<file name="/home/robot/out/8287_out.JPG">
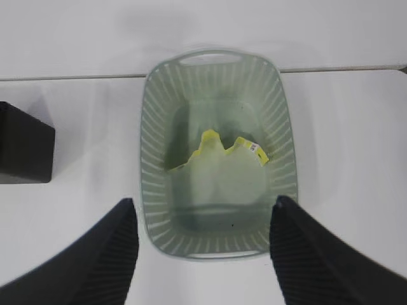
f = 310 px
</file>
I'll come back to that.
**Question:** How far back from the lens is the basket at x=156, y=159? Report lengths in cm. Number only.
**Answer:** 35.7

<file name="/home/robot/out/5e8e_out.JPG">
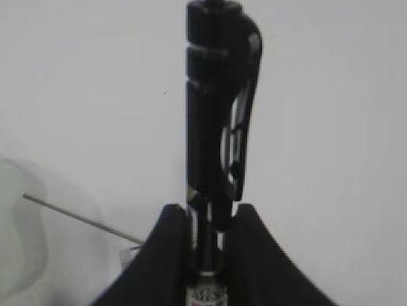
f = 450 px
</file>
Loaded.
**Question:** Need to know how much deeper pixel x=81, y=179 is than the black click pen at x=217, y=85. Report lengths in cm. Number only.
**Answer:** 28.7

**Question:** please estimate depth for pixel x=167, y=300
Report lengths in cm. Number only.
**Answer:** 7.8

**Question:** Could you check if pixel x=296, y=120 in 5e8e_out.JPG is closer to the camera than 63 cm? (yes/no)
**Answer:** yes

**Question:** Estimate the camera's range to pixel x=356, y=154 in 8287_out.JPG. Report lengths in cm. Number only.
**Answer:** 38.9

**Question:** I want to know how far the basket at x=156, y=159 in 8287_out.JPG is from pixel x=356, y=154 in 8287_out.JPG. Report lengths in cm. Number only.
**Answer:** 24.4

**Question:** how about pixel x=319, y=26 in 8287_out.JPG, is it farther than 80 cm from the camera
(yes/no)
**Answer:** no

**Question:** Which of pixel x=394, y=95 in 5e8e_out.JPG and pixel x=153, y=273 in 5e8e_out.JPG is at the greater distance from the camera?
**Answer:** pixel x=394, y=95 in 5e8e_out.JPG

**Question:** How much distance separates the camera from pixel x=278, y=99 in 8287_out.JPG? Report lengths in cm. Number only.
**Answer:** 33.5

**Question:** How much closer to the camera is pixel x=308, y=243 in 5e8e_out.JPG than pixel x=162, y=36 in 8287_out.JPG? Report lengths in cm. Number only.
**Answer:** 10.2

